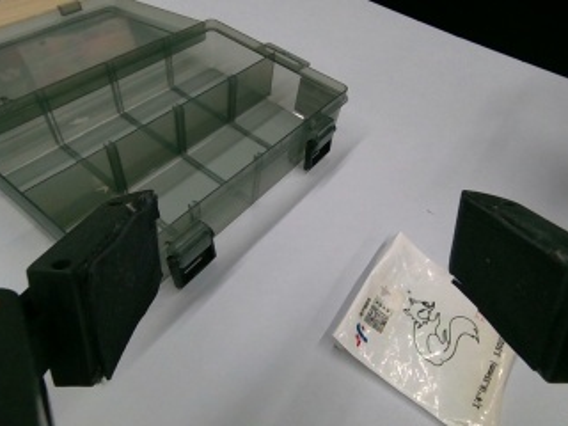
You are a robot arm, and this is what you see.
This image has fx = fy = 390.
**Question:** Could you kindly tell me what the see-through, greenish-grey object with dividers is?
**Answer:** A plastic compartment box

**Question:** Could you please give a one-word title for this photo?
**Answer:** Workspace

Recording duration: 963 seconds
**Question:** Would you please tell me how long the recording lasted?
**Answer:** The recording lasted 963 seconds.

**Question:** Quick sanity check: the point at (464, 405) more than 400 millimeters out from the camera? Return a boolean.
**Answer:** False

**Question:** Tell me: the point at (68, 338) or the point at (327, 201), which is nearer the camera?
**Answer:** point at (68, 338)

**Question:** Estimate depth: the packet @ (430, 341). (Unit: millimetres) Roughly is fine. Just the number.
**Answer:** 196

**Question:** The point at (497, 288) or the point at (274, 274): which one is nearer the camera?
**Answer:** point at (497, 288)

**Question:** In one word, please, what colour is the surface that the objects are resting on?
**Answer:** White

